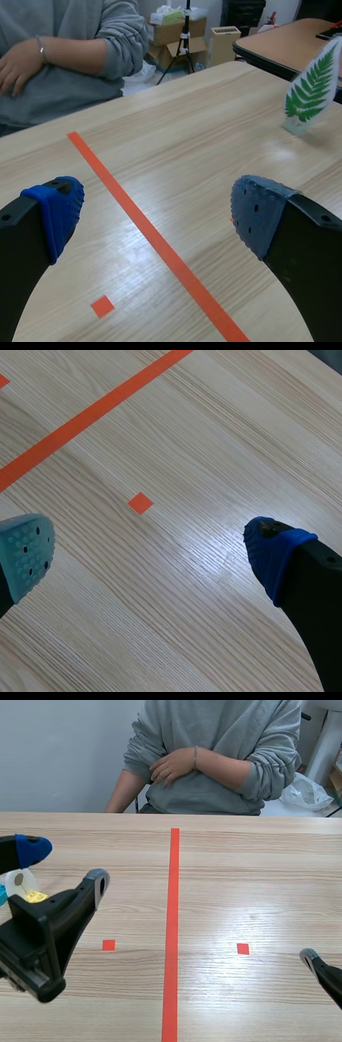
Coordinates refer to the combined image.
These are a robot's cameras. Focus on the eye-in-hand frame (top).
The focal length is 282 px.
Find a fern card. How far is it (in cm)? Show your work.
Pixel: (313, 87)
Endpoints: (302, 71), (333, 99)
Span in pixels = sqrt((333 - 302)^2 + (99 - 71)^2) = 42 px
Physical span: about 7.4 cm
Distance from the camera = focal length * physical span / span in pixels = 282 * 7.4 / 42 = 49.7 cm
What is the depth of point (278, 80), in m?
0.693
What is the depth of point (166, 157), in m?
0.495
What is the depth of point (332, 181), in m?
0.449
